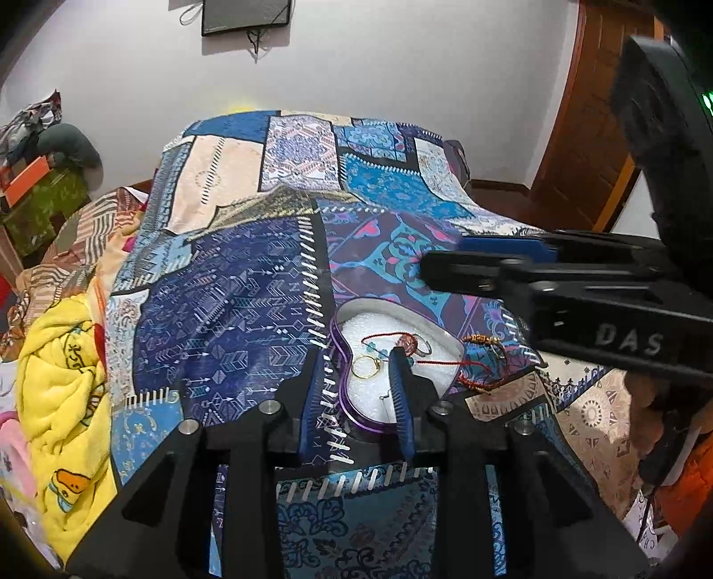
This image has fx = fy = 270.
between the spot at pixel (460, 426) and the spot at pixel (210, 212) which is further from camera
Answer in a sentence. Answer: From the camera's viewpoint, the farther of the spot at pixel (460, 426) and the spot at pixel (210, 212) is the spot at pixel (210, 212).
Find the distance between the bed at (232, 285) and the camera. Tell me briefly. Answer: The bed at (232, 285) sits 21.9cm from the camera.
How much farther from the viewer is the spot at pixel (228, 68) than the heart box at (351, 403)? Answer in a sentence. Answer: The spot at pixel (228, 68) is more remote from the camera than the heart box at (351, 403) by 71.0cm.
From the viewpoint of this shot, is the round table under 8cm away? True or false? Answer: I can't see the round table here.
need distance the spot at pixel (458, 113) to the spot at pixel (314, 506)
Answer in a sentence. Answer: The distance separating the spot at pixel (458, 113) and the spot at pixel (314, 506) is roughly 183.6cm.
